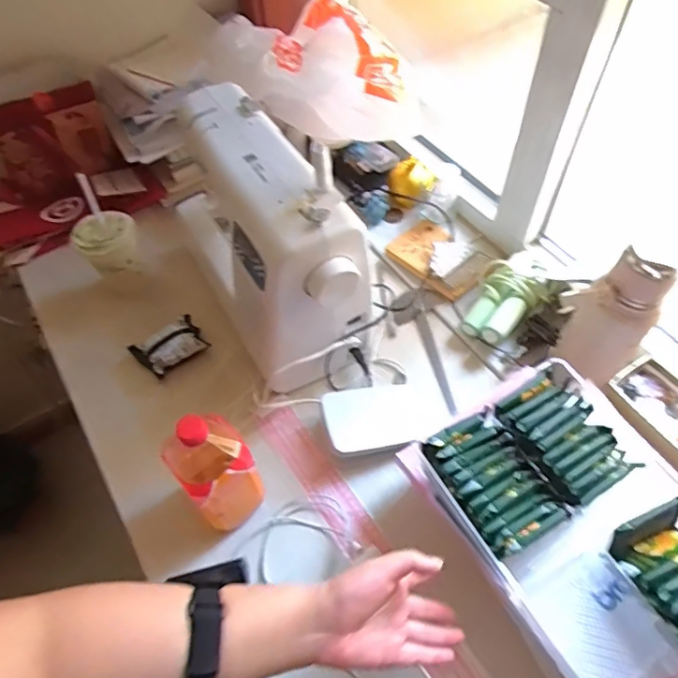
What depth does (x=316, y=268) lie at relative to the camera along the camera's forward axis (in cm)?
62.3

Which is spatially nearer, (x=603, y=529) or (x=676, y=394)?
(x=603, y=529)

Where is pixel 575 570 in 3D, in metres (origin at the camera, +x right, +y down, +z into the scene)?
(0.234, 0.230, 0.541)

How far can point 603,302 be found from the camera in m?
0.64

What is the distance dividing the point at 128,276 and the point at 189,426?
43.9 centimetres

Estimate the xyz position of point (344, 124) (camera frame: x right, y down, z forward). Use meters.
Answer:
(0.009, -0.395, 1.003)

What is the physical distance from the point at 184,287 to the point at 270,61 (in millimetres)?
390

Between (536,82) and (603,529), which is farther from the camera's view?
(536,82)

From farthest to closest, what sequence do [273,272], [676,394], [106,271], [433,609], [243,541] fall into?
[106,271] > [676,394] > [243,541] > [273,272] > [433,609]

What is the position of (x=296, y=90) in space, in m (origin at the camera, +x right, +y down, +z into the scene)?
(-0.071, -0.414, 0.910)

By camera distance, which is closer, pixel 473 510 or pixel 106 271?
pixel 473 510

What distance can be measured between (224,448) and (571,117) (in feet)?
2.04

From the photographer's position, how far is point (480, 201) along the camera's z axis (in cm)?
96.2

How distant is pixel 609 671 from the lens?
0.49 meters

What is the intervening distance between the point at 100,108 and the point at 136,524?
0.75 meters

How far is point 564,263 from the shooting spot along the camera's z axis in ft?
2.90

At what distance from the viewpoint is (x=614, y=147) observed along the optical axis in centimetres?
77.7

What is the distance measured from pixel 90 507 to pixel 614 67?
64.76 inches

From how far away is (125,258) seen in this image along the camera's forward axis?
86.7 centimetres

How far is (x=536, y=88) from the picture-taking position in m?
0.73

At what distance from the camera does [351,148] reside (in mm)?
1061

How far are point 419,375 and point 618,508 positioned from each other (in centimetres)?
34.5

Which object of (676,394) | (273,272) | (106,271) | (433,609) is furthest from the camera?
(106,271)
